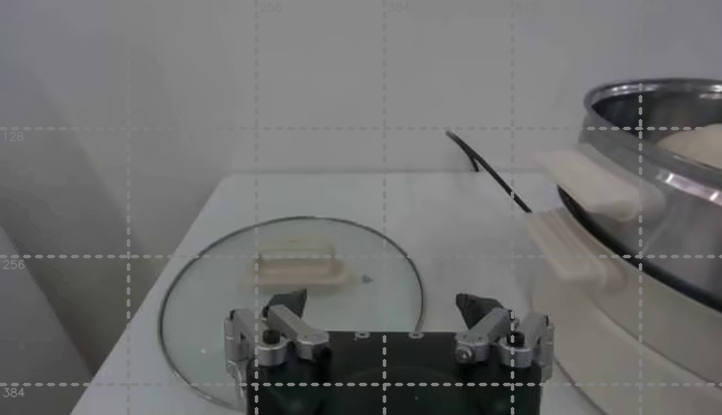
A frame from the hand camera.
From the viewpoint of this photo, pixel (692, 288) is 215 mm away.
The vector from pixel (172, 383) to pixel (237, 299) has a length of 98 mm.
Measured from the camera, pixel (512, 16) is 531 mm away.
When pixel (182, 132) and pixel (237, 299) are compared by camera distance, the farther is pixel (182, 132).
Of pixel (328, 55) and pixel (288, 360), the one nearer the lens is pixel (288, 360).
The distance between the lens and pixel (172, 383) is 319 mm.
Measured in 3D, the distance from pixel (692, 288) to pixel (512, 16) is 453 mm.
